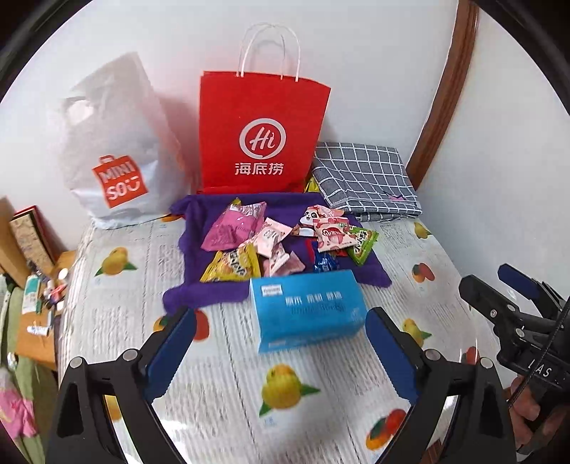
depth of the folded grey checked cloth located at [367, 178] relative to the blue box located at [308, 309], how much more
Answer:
approximately 26.6 cm
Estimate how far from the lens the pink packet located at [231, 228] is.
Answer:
approximately 33.6 cm
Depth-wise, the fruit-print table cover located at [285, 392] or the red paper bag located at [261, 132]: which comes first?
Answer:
the fruit-print table cover
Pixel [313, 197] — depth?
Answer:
approximately 47.2 cm
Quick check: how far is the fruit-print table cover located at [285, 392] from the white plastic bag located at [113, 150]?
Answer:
approximately 42.9 cm
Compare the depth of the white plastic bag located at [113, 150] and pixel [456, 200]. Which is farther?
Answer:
pixel [456, 200]
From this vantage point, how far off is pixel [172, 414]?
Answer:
approximately 18.7 cm
